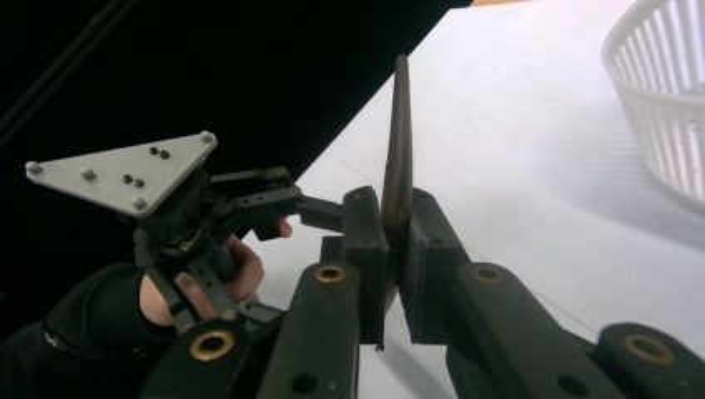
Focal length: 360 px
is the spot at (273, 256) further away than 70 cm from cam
No.
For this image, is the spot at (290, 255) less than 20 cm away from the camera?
No.
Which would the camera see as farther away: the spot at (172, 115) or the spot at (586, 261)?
The spot at (172, 115).
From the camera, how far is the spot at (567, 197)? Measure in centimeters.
Approximately 27.0 cm.
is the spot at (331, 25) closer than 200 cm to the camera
Yes.
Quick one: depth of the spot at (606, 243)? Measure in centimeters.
Approximately 23.5 cm.
